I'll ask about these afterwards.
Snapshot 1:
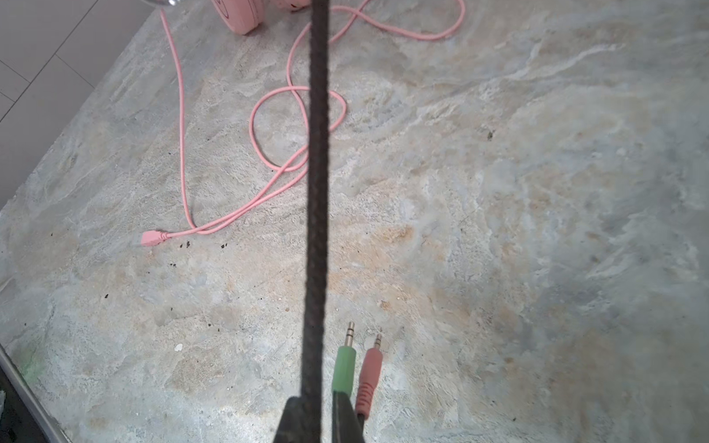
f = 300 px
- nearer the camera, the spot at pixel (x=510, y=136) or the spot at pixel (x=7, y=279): the spot at pixel (x=510, y=136)
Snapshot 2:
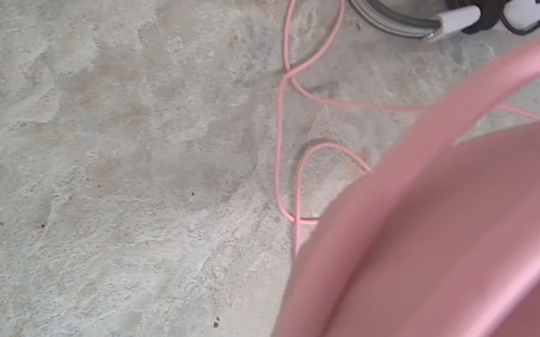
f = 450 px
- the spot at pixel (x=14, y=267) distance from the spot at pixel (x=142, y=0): 21.3 cm
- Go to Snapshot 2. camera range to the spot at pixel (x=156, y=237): 34.2 cm
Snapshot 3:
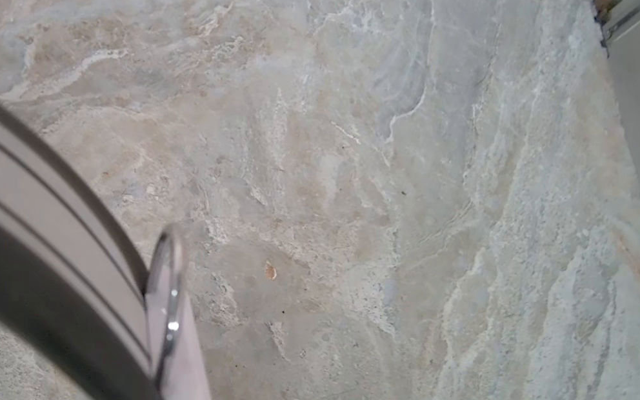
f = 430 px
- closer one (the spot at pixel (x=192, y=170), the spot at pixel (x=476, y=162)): the spot at pixel (x=192, y=170)
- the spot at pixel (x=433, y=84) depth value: 43.0 cm
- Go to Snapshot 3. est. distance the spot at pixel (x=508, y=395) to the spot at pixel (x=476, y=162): 17.1 cm
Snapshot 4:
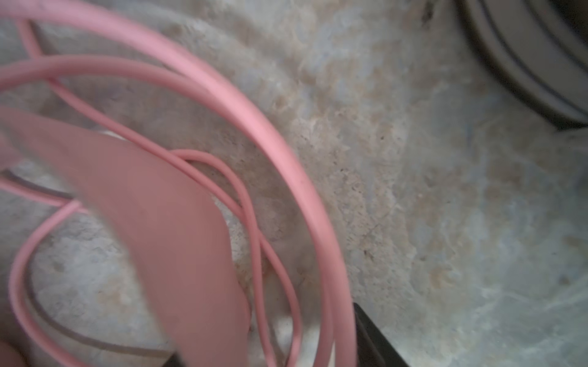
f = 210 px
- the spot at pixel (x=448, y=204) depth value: 8.9 cm
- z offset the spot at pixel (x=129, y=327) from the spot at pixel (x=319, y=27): 2.6 cm
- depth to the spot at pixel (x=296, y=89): 8.2 cm
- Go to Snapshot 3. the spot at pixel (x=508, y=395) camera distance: 33.0 cm
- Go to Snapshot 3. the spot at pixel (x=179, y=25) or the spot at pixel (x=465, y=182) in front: the spot at pixel (x=179, y=25)
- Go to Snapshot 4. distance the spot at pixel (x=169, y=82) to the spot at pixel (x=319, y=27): 6.1 cm
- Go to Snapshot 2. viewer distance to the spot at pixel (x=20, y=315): 30.8 cm
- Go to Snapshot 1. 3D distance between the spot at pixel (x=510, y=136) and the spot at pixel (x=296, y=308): 24.1 cm
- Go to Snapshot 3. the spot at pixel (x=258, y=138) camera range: 32.9 cm
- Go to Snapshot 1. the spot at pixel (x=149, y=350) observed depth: 27.0 cm
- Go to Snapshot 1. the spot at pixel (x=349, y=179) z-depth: 30.3 cm
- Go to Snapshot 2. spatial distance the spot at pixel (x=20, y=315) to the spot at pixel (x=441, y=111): 32.5 cm
